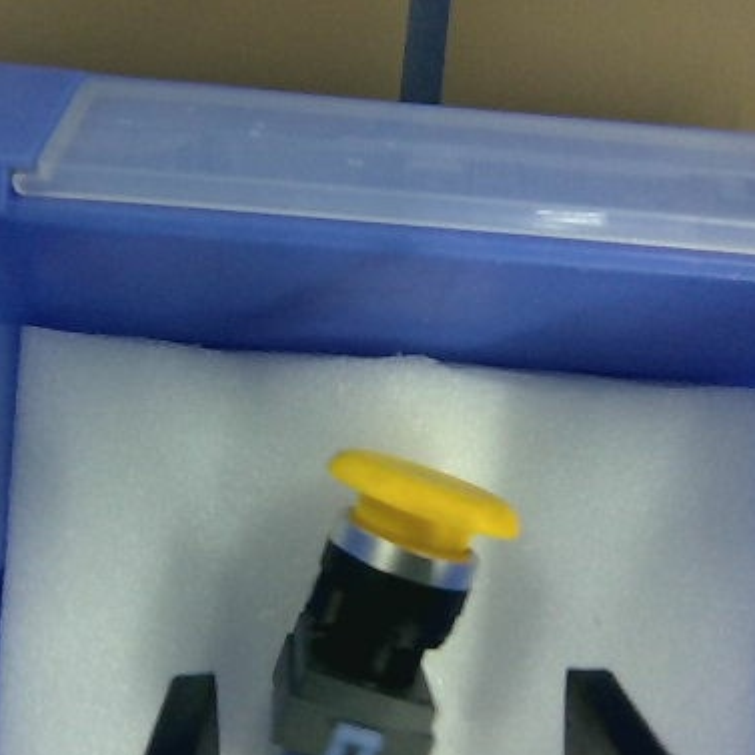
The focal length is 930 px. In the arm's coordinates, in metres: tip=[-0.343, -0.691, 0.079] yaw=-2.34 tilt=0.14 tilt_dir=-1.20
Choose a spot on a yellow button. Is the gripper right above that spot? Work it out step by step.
Yellow button: at (425, 511)
Spot straight below the gripper: (380, 694)
Error right in the image ≈ 0.009 m
Error up in the image ≈ 0.034 m
Image right, in the arm's axes = (cos(yaw), sin(yaw)) = (cos(-2.34), sin(-2.34)) = (-0.696, -0.718)
Image up, in the arm's axes = (-sin(yaw), cos(yaw)) = (0.718, -0.696)
Move = error right × image right + error up × image up = 0.009 × (-0.696, -0.718) + 0.034 × (0.718, -0.696) = (0.018, -0.030) m
Goal = tip + move = (-0.343, -0.691) + (0.018, -0.030) = (-0.325, -0.721) m
Length of the move = √(0.018² + (-0.030)²) = 0.035 m
Lined up (within 0.02 m)? 0.035 ≥ 0.02, so no
